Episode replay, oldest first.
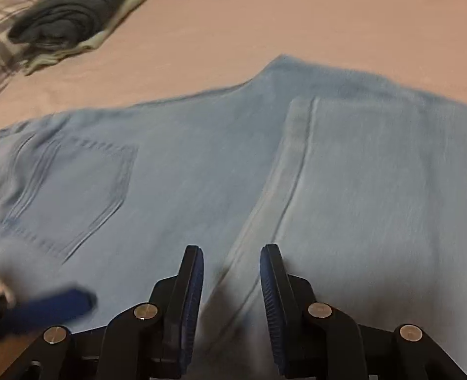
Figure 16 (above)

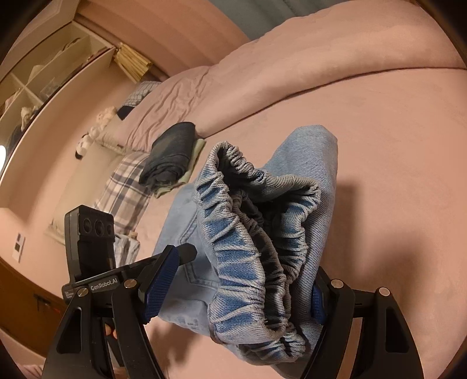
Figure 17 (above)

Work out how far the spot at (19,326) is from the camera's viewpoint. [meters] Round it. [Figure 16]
0.11 m

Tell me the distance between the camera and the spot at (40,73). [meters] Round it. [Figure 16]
0.43 m

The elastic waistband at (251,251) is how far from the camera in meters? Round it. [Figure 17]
0.07 m

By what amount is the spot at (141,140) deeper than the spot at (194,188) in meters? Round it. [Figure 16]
0.04 m

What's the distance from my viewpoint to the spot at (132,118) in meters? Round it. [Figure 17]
0.82 m

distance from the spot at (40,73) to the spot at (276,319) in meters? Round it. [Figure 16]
0.54 m

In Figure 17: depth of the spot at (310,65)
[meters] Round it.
0.29 m

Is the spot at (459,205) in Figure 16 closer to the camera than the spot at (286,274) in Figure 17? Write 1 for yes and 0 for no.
0

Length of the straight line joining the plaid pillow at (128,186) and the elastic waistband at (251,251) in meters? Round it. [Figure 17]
0.74 m

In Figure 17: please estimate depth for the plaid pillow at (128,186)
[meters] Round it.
0.66 m

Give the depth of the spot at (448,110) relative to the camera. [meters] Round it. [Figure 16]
0.15 m

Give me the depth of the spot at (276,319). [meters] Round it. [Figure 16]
0.08 m

